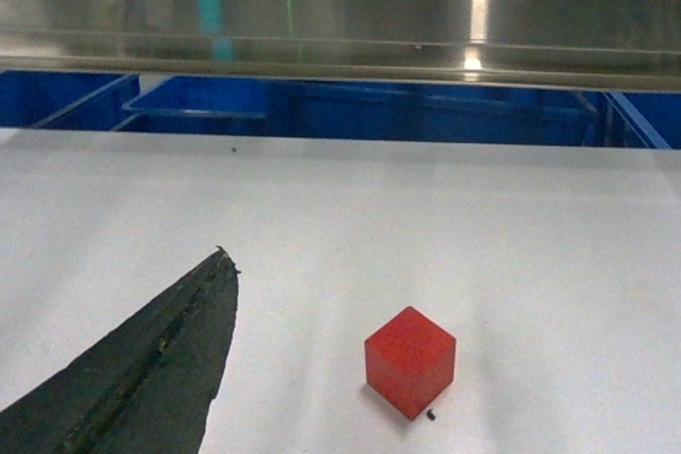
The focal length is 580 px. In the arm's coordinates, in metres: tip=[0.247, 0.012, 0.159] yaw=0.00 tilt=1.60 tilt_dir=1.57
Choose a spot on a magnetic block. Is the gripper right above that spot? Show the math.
Magnetic block: at (409, 362)
Going straight down, the gripper lands: below the image
Offset right in the image ≈ -0.015 m
Offset up in the image ≈ 0.124 m
Image right, in the arm's axes = (cos(yaw), sin(yaw)) = (cos(0.00), sin(0.00)) = (1.000, 0.000)
Image up, in the arm's axes = (-sin(yaw), cos(yaw)) = (0.000, 1.000)
Move = offset right × image right + offset up × image up = -0.015 × (1.000, 0.000) + 0.124 × (0.000, 1.000) = (-0.015, 0.124) m
Target = tip + move = (0.247, 0.012) + (-0.015, 0.124) = (0.232, 0.136) m
Length of the move = √((-0.015)² + 0.124²) = 0.125 m
Lined up (within 0.02 m)? 0.125 ≥ 0.02, so no
